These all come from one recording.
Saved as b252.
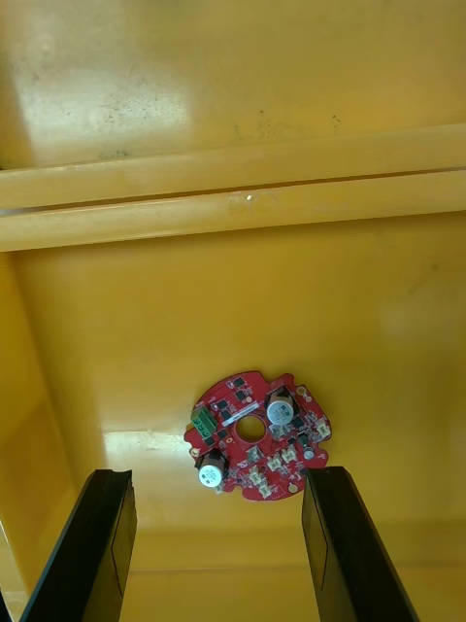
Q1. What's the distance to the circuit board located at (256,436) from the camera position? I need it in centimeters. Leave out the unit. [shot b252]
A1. 25.2

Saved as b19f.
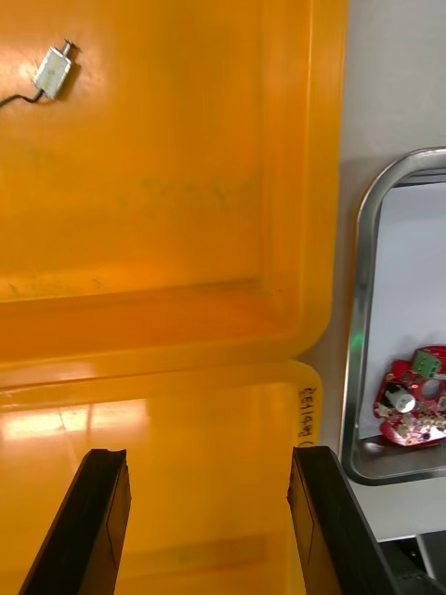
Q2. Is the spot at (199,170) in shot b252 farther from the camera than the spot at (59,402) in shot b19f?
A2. No.

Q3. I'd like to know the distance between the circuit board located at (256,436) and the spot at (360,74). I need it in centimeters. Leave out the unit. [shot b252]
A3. 21.8

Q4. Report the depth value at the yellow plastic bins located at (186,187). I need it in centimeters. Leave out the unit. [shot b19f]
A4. 21.8

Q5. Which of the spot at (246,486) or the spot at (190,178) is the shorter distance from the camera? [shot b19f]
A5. spot at (190,178)

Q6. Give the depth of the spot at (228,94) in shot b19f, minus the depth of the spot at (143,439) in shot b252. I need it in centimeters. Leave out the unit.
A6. -6.3

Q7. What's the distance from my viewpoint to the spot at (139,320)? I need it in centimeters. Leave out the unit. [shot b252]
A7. 23.7

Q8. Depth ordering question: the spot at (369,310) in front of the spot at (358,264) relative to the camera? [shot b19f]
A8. No.

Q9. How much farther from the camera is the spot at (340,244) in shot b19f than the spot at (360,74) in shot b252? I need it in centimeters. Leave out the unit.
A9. 5.2

